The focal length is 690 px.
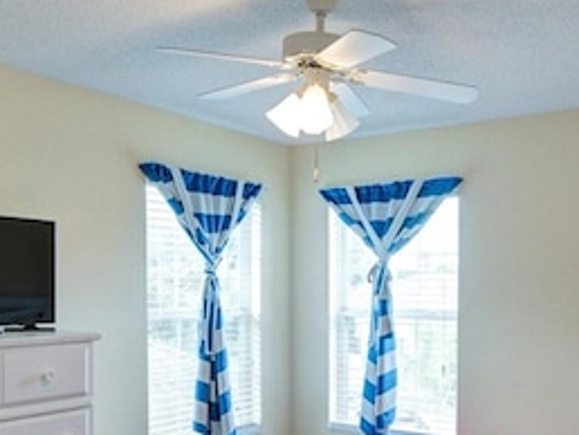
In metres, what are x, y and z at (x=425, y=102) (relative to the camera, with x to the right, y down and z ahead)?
(0.72, -0.59, 3.66)

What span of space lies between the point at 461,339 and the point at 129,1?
2.57 m

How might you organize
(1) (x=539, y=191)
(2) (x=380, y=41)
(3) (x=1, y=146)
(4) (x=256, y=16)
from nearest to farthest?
(2) (x=380, y=41)
(4) (x=256, y=16)
(3) (x=1, y=146)
(1) (x=539, y=191)

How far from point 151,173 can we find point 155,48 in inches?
39.4

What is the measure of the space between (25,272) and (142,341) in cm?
93

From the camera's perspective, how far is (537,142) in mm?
3837

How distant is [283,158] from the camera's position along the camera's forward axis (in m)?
4.73

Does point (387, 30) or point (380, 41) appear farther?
point (387, 30)

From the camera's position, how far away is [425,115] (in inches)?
156

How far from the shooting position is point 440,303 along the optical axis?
412cm

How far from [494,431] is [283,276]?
1709 millimetres

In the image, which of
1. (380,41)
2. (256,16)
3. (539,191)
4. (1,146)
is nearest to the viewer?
(380,41)

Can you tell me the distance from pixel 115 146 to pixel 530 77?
2065mm

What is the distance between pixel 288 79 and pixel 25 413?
160cm

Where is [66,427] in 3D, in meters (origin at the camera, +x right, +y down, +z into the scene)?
(-0.90, 0.86, 2.80)

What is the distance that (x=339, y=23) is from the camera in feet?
8.62

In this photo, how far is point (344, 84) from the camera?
250 cm

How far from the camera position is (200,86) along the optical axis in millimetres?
3507

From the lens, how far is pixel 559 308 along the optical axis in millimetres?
3652

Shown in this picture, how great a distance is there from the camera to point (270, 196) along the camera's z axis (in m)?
4.60

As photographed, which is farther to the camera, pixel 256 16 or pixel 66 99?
pixel 66 99

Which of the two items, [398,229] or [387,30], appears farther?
[398,229]

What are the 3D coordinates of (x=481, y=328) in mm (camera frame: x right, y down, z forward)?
(1128, 653, 3909)
